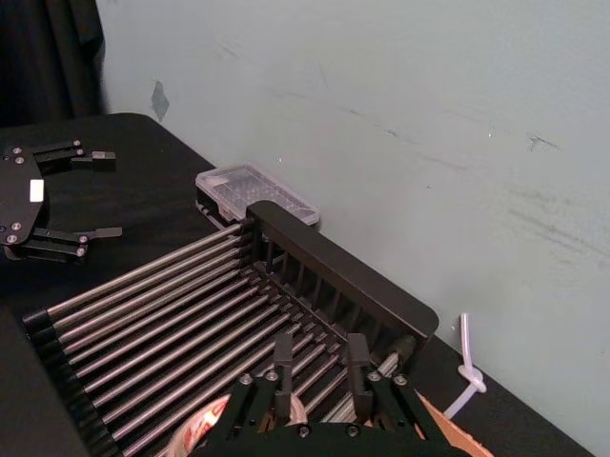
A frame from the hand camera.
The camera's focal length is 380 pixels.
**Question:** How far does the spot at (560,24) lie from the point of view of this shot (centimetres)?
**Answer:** 25 centimetres

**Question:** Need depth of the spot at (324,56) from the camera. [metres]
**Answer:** 0.40 metres

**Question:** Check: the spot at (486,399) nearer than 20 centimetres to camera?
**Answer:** No

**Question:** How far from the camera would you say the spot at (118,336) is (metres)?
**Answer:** 0.33 metres

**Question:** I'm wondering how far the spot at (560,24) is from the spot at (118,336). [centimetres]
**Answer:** 41 centimetres

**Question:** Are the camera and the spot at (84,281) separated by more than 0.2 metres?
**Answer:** Yes

